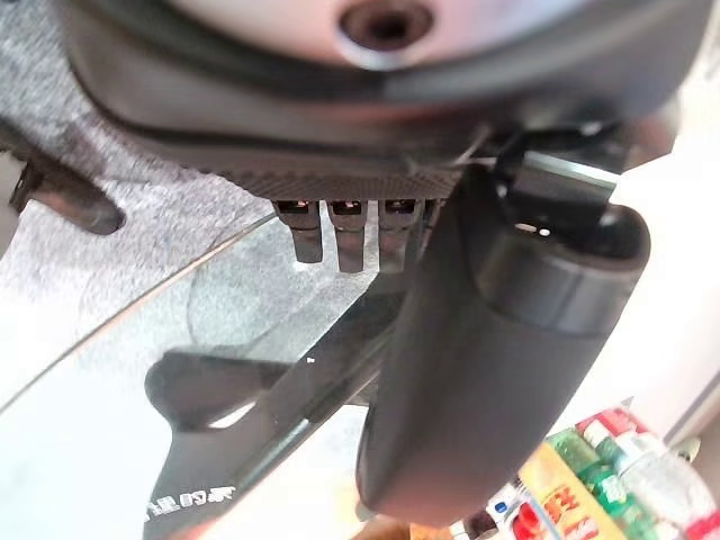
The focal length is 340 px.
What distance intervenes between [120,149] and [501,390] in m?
0.633

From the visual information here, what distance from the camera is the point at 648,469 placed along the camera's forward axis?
0.498 meters

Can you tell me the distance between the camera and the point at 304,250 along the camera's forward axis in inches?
6.13

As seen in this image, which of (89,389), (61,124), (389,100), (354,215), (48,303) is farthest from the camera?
(89,389)

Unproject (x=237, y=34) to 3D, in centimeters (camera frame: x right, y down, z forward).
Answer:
(-1.7, -3.0, 4.1)

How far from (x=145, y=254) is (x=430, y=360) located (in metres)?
0.662

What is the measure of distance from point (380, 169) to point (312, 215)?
7.5 cm

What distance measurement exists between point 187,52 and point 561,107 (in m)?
0.049

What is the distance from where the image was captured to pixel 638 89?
44 millimetres

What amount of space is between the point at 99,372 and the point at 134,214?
1.120 ft

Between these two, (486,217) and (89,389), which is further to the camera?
(89,389)

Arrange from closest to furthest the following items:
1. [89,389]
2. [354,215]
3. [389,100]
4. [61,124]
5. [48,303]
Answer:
1. [389,100]
2. [354,215]
3. [61,124]
4. [48,303]
5. [89,389]

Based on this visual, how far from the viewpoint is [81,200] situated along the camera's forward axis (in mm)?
498

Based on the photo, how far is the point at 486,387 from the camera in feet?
0.211

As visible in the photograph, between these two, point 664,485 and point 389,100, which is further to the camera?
point 664,485

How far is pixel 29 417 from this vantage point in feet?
2.209

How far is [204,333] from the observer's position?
2.309 feet

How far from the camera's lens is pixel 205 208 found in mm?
583

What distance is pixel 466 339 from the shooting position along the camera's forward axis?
61 mm

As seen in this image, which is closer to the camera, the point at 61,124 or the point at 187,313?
the point at 61,124

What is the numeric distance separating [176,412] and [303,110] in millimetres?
700

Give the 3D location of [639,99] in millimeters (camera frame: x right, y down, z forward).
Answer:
(35, -25, 46)

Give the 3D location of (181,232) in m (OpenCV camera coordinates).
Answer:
(-0.337, -0.091, 0.590)
